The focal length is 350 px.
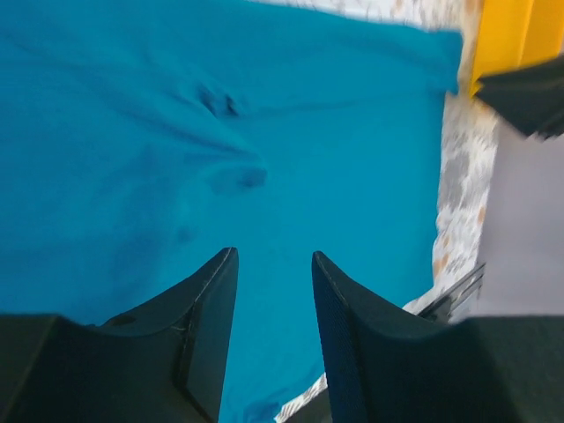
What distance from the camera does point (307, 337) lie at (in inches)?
14.01

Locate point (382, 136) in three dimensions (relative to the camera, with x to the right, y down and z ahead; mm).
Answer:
(116, -86, 375)

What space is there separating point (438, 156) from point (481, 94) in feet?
0.329

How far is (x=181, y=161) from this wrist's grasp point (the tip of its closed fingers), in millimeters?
98

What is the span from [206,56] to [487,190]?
0.680 m

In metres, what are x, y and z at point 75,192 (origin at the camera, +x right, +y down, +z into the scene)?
(-0.104, -0.012, 0.178)

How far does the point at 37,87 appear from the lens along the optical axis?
0.514ft

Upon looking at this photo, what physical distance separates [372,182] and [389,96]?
9.3cm

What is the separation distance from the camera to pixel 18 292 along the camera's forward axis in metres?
0.169

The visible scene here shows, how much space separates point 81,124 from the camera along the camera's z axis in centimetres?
17.3

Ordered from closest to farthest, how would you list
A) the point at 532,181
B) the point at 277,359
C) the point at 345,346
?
the point at 345,346 < the point at 277,359 < the point at 532,181

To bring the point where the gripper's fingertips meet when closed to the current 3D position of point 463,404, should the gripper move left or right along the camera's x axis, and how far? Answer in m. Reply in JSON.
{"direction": "right", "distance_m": 0.020}

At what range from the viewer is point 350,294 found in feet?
0.303

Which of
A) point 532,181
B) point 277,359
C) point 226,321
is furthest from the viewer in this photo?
point 532,181

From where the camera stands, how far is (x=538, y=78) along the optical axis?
0.401 metres

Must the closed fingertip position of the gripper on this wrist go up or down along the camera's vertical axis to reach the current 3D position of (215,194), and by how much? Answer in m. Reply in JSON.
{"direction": "up", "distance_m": 0.032}

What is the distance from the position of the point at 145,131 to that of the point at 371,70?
9.16 inches

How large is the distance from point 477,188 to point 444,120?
233mm

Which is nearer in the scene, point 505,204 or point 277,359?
point 277,359

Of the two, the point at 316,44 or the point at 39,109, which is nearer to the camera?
the point at 39,109

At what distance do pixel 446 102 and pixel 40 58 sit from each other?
47.9 centimetres

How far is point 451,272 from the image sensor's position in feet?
2.117

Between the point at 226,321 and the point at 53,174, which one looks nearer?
the point at 226,321

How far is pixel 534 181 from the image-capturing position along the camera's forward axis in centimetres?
67.6

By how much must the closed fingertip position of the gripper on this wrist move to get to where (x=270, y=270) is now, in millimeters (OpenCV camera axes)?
(-3, 29, 147)

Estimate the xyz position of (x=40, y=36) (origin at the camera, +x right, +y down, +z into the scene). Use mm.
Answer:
(-104, -79, 151)

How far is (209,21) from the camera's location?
0.205 m
